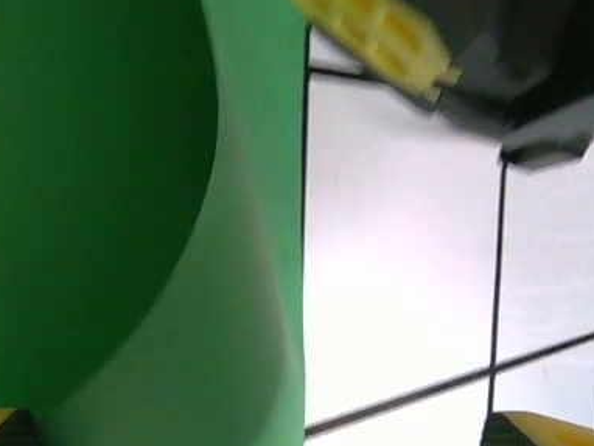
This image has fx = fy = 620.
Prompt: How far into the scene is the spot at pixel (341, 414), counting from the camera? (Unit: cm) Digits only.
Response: 18.3

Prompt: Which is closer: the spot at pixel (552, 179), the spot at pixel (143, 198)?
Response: spot at pixel (143, 198)

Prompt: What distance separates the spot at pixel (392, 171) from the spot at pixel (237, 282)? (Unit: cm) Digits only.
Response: 7.0

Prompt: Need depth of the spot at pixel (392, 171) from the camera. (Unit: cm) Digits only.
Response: 18.9

